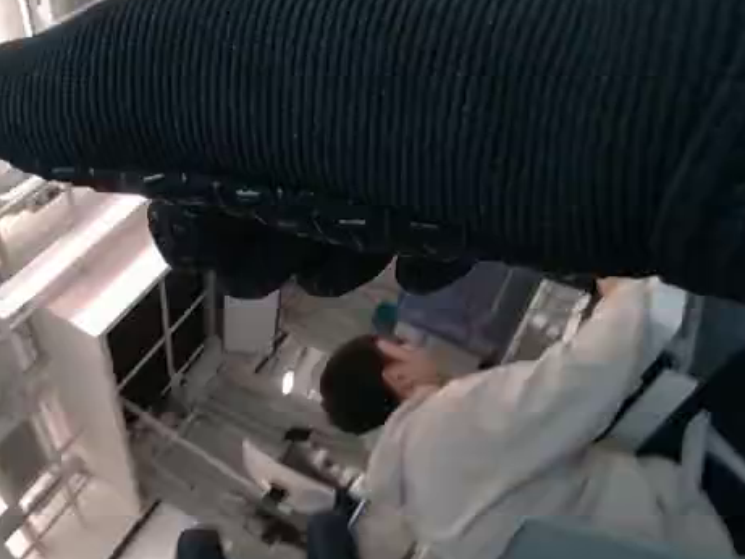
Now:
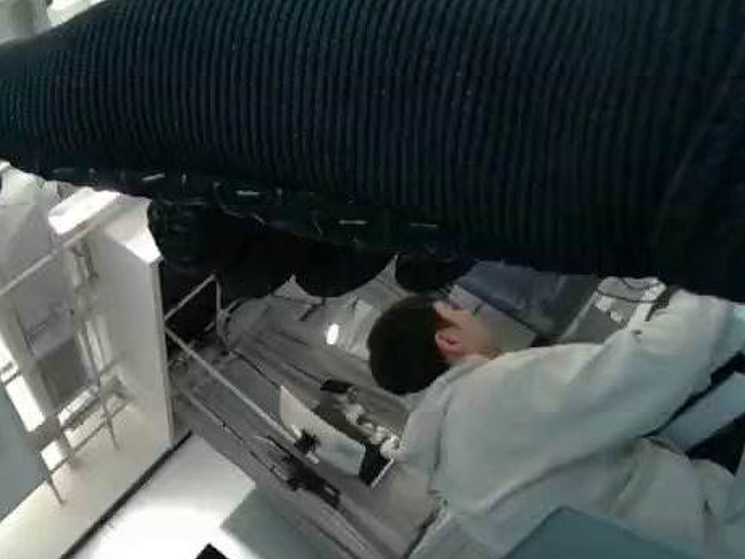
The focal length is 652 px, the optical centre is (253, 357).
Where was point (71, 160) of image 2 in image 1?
on the gripper
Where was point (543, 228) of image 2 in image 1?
on the gripper
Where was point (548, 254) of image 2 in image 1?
on the gripper
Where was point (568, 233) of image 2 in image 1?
on the gripper
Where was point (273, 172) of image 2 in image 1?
on the gripper
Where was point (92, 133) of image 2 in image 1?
on the gripper
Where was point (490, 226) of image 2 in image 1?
on the gripper
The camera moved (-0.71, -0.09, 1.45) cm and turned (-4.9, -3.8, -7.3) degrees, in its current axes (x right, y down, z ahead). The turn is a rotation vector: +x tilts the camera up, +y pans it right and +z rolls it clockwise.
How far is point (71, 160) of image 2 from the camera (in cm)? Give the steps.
Same point in image 1: it moves with the camera, so can't triangulate
Depth ≈ 9.1 cm
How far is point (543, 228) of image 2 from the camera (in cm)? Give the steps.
Same point in image 1: it moves with the camera, so can't triangulate
Depth ≈ 6.6 cm
